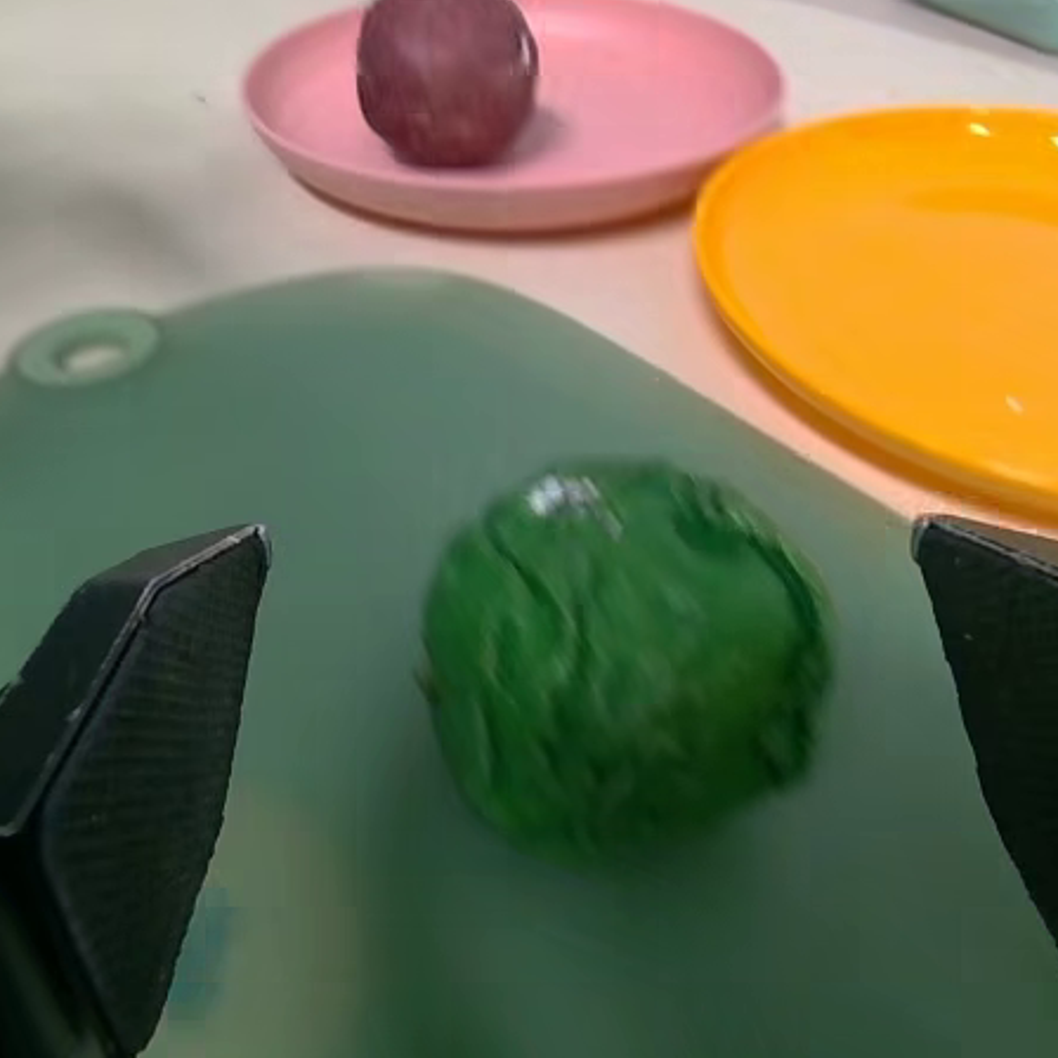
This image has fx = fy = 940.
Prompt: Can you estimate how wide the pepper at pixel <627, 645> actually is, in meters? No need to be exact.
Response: 0.06 meters

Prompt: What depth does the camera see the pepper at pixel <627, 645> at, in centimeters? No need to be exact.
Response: 11 centimeters

